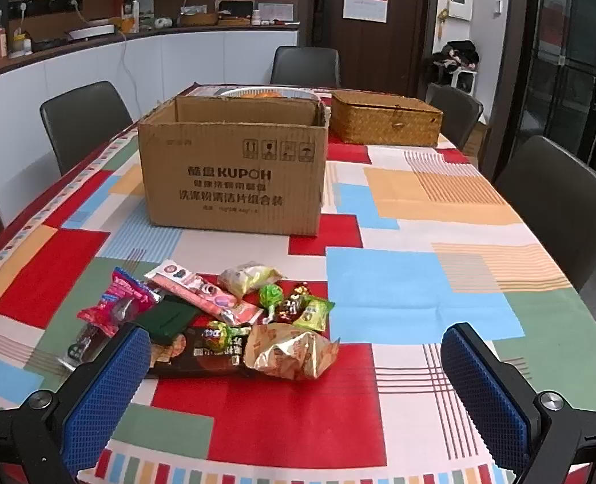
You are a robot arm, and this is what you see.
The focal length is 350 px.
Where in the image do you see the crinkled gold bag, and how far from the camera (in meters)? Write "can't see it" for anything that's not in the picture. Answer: 291,355, 0.268 meters
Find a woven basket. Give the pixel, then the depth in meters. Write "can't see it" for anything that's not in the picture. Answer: 386,118, 0.745 meters
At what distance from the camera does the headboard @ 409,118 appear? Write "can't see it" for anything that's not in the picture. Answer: can't see it
